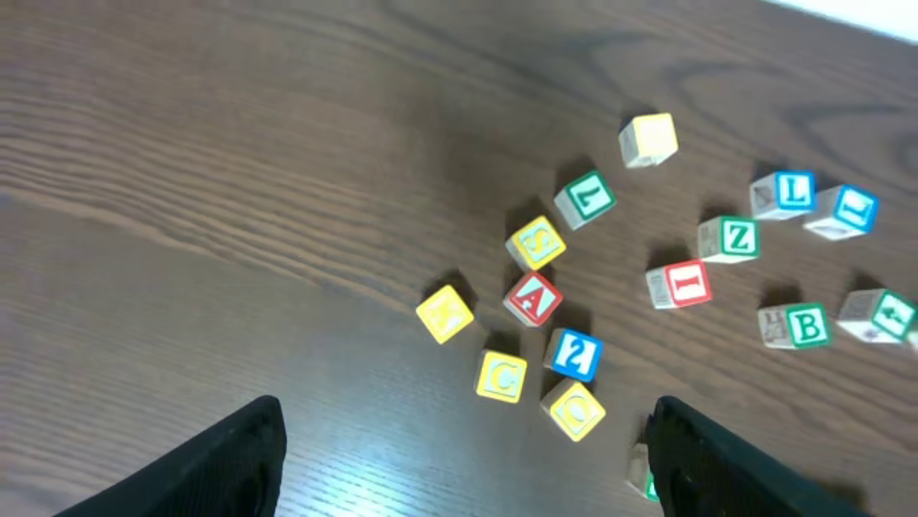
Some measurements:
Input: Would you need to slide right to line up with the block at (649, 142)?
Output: yep
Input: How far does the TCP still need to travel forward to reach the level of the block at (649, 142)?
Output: 284 millimeters
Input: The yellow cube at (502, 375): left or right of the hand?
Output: right
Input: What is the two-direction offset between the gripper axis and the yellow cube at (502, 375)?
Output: right 28 millimeters, then down 141 millimeters
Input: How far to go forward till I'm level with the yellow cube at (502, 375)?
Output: 182 millimeters
